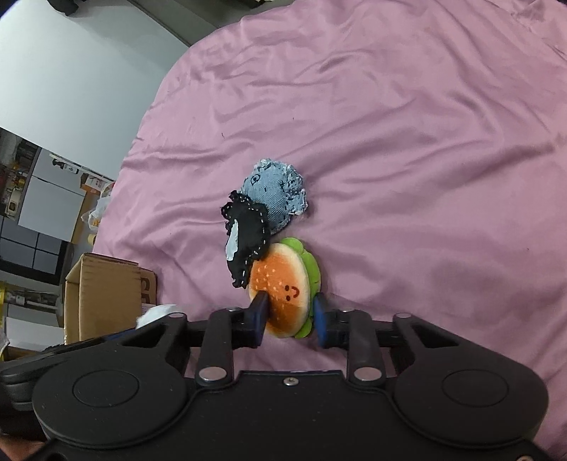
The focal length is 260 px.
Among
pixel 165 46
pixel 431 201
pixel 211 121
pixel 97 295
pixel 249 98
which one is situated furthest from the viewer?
pixel 165 46

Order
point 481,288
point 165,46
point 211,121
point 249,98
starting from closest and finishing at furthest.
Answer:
point 481,288 → point 249,98 → point 211,121 → point 165,46

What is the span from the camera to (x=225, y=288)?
0.210 metres

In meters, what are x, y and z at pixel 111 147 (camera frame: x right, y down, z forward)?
(-0.972, -0.467, 1.131)

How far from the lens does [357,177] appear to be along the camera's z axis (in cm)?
17.6

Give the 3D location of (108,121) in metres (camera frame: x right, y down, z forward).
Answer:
(-0.967, -0.594, 1.066)

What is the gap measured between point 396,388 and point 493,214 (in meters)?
0.131

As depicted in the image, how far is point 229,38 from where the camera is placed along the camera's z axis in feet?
1.172

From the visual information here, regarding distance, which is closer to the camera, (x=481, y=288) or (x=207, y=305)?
(x=481, y=288)

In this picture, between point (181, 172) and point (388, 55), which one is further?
point (181, 172)

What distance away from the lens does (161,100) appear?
1.464ft

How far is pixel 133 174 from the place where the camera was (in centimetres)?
41.6

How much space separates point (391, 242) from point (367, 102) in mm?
115

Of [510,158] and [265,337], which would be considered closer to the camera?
[510,158]

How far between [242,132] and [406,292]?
22.0 centimetres

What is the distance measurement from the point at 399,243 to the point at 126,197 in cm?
45.2

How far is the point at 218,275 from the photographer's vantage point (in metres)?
0.219

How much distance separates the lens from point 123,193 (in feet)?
1.392

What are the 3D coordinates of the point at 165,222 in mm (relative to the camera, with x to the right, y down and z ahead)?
(-152, -14, 294)

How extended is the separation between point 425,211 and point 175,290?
240 mm

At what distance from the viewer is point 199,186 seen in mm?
276

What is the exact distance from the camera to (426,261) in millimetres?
140

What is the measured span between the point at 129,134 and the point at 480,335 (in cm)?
158.9
